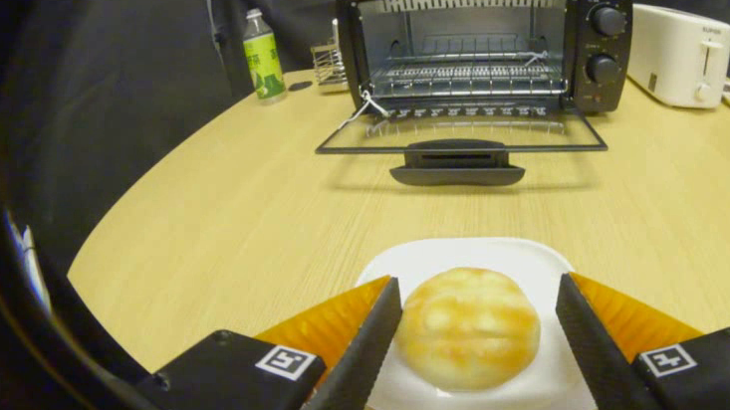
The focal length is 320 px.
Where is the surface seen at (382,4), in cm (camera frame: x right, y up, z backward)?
(0.0, 25.1, -29.3)

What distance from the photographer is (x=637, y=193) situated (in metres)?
0.197

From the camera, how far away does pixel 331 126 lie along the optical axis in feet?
1.423

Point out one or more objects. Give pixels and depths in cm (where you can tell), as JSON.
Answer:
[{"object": "white plate", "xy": [471, 401]}, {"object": "white toaster", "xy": [680, 55], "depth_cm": 21.3}, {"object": "worktop", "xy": [710, 212], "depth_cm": 14.7}, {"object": "green bottle", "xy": [263, 58], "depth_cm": 51.4}, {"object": "toaster oven", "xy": [486, 49], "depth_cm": 45.9}, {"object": "bun", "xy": [468, 328], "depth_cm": 12.7}]

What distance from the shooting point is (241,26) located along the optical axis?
0.746m

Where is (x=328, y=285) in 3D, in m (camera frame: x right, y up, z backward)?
(-0.029, -0.064, -0.220)

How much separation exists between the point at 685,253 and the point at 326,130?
1.401 ft

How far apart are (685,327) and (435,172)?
21.5cm

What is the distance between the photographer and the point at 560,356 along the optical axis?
129 mm

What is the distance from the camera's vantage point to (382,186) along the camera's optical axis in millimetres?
295

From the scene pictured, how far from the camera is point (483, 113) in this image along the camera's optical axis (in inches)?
13.78

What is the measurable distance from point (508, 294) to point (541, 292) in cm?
4.3

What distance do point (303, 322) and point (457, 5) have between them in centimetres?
35.6

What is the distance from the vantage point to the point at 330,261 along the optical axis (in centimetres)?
23.7

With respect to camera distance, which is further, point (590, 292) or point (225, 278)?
point (225, 278)

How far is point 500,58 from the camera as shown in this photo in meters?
0.424

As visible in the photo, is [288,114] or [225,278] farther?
[288,114]

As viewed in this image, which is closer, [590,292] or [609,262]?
[590,292]
